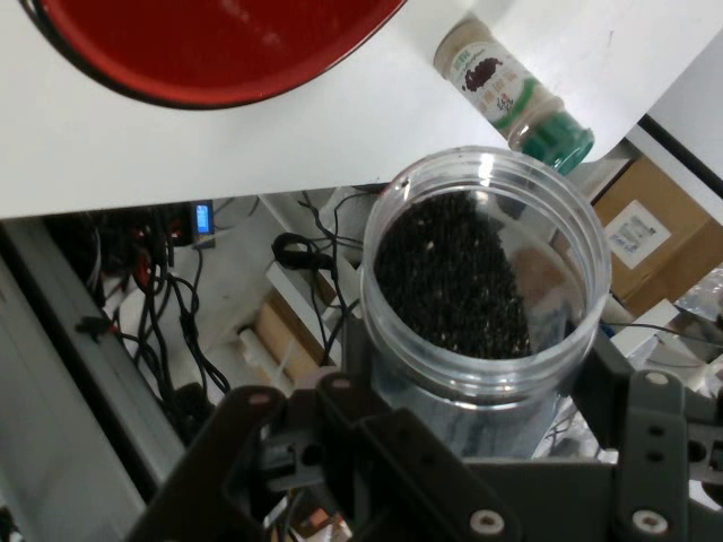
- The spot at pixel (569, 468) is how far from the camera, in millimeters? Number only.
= 119
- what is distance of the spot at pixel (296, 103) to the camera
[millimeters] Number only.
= 359
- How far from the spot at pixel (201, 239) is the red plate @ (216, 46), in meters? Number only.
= 0.599
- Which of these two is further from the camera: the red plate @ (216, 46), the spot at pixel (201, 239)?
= spot at pixel (201, 239)
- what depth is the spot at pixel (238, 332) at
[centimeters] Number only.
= 189.4
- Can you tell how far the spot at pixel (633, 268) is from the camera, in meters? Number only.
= 1.378
